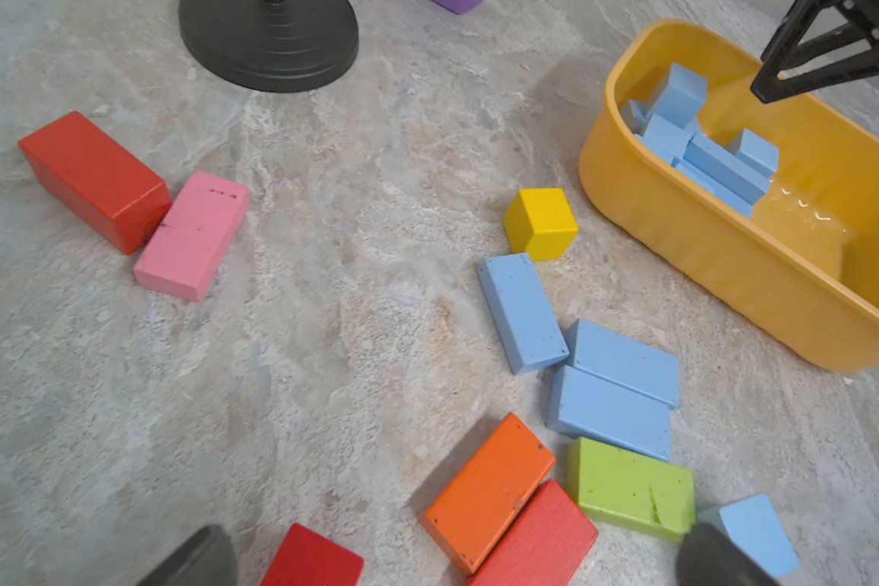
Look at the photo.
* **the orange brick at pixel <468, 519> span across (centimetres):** 2.8
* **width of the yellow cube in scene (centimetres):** 4.1
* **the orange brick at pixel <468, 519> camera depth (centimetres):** 20.5
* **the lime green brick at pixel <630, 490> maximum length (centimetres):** 6.1
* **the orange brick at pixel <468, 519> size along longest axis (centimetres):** 5.8
